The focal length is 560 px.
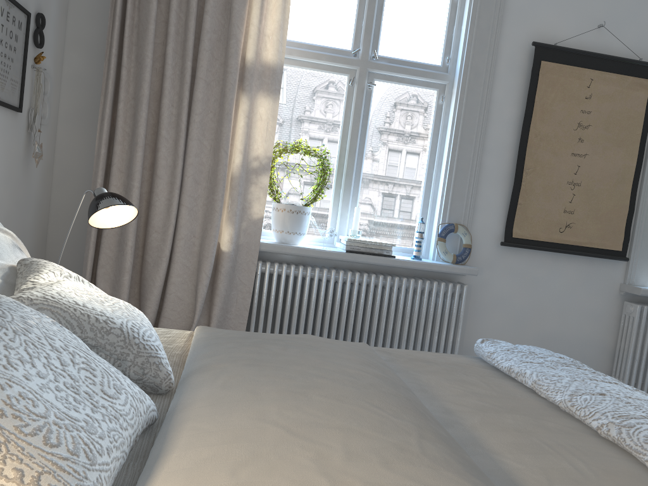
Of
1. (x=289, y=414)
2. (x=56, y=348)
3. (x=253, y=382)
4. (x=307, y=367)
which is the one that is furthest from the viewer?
(x=307, y=367)

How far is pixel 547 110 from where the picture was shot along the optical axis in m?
3.13

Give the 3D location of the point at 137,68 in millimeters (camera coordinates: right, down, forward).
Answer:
(-888, -876, 2663)

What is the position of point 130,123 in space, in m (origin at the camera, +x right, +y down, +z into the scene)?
(-0.92, -0.62, 2.67)

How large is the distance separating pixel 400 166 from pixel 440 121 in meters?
0.34

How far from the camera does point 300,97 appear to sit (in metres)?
3.12

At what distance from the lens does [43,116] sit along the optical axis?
2657 millimetres

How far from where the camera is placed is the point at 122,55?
2.63 m

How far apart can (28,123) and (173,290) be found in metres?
0.98

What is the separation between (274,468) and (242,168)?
2.13 meters

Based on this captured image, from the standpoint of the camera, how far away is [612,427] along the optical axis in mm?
1137

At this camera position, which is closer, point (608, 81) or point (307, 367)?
point (307, 367)

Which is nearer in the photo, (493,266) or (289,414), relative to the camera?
(289,414)

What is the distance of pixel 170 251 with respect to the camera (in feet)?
8.90

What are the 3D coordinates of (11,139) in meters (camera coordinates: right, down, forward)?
(-1.31, -0.48, 2.35)

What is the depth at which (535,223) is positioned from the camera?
10.5 feet

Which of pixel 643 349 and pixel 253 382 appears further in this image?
pixel 643 349

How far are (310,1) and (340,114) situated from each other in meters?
0.63

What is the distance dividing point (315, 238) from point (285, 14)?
118cm

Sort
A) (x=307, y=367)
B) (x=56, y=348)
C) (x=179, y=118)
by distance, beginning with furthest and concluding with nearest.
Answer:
(x=179, y=118), (x=307, y=367), (x=56, y=348)

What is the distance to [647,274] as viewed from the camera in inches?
131

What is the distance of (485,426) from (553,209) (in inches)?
92.1

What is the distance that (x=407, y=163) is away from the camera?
10.6ft
